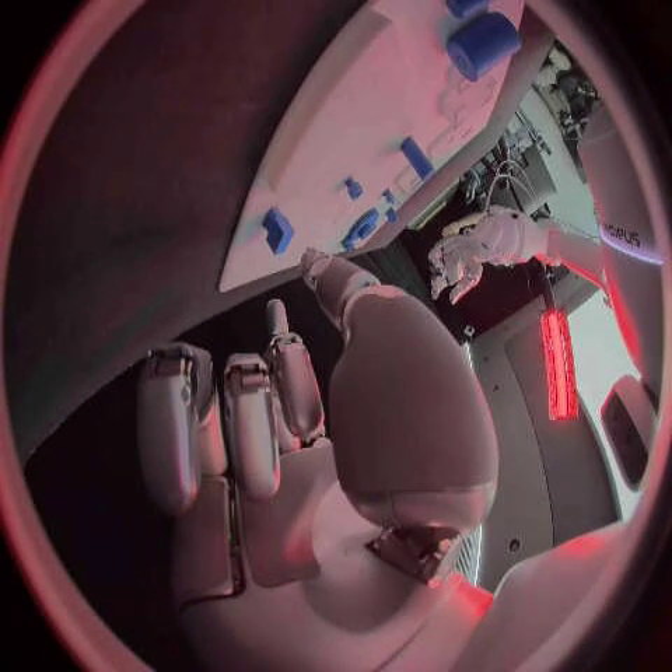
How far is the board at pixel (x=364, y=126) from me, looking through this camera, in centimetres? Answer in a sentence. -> The camera sees the board at pixel (x=364, y=126) at a depth of 9.8 centimetres.
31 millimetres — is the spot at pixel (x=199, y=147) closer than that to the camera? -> no
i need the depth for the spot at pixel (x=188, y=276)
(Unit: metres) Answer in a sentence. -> The camera is separated from the spot at pixel (x=188, y=276) by 0.130 metres.
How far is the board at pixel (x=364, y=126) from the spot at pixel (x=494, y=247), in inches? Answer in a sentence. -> Measured in 3D, the distance from the board at pixel (x=364, y=126) to the spot at pixel (x=494, y=247) is 14.9 inches.
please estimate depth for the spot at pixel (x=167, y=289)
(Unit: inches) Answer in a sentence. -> The spot at pixel (x=167, y=289) is at a depth of 4.7 inches.
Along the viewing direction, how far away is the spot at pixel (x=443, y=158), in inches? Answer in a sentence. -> The estimated depth of the spot at pixel (x=443, y=158) from the camera is 10.0 inches.
